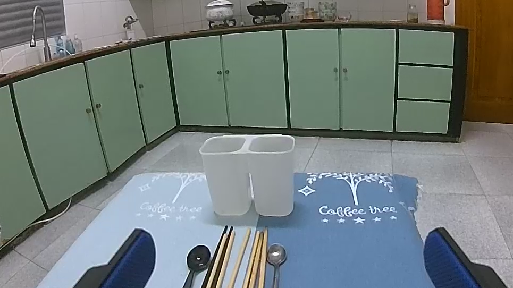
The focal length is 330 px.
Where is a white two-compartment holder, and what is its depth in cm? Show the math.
Position in the image: (237, 162)
Opposite edges: (205, 175), (292, 175)
Apparent span = 292 - 205 = 87 px
Real span: about 14.2 cm
Distance from the camera = focal length * real span / apparent span = 330 * 14.2 / 87 = 53.9 cm
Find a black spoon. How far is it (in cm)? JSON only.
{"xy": [199, 255], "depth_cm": 43.4}
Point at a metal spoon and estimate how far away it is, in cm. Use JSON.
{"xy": [276, 255], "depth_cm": 44.0}
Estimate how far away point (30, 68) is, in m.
1.22
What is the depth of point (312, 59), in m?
2.08
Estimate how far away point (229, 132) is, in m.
2.46
